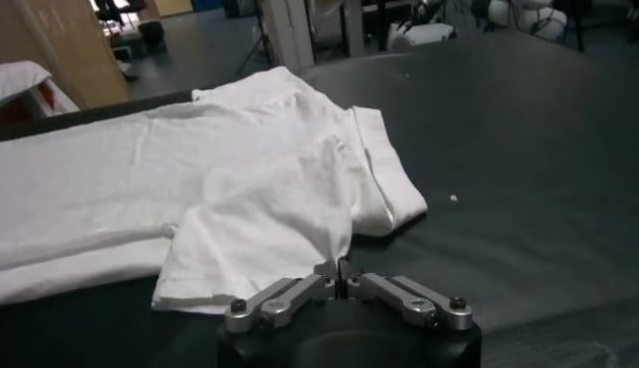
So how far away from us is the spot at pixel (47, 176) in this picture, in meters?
0.38 meters
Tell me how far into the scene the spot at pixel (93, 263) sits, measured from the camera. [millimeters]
263 millimeters
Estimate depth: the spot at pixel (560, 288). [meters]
0.20 meters
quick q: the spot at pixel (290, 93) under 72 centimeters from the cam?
yes
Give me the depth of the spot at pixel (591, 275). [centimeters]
20 centimeters
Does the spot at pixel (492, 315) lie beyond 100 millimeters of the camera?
yes
